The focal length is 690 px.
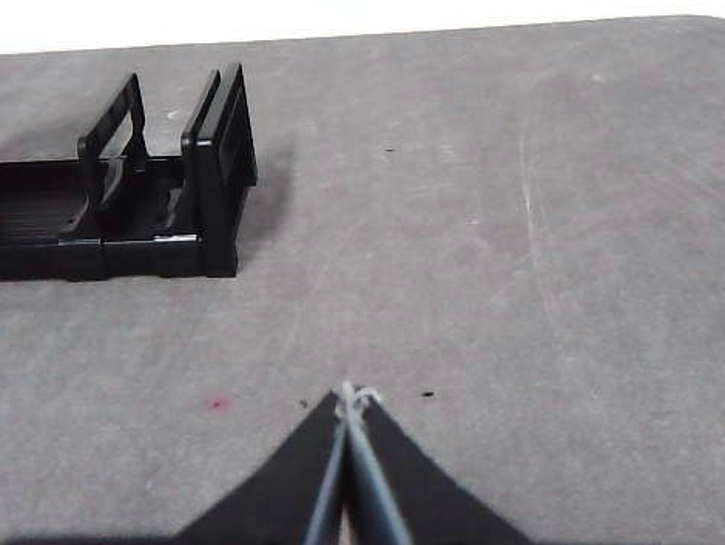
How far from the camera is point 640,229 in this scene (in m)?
0.393

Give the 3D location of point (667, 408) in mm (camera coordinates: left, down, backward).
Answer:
(-123, 55, -283)

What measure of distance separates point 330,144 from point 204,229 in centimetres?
17.5

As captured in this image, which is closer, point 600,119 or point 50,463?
point 50,463

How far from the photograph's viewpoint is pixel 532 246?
0.385m

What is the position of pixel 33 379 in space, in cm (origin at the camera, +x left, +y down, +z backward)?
(14.7, 4.8, -31.0)

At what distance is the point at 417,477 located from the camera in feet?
0.309

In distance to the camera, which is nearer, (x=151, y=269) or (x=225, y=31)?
(x=151, y=269)

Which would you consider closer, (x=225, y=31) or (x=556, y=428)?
(x=556, y=428)

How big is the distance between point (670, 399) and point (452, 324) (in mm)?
98

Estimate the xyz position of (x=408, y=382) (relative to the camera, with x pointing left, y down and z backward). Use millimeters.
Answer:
(-20, 48, -301)

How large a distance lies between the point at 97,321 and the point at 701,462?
10.78 inches

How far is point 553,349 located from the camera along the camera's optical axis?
0.315 metres

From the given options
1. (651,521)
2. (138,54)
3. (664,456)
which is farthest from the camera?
(138,54)

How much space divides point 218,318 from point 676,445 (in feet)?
0.689

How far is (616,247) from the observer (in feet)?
1.246

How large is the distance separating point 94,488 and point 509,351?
0.595 ft

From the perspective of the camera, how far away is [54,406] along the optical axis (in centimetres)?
29.6

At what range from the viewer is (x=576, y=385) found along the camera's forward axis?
29.6 centimetres

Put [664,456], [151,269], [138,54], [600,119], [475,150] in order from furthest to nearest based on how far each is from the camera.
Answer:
[138,54] → [600,119] → [475,150] → [151,269] → [664,456]

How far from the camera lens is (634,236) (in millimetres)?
388

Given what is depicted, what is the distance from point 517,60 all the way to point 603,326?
1.256 ft

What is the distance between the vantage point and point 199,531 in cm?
8.0
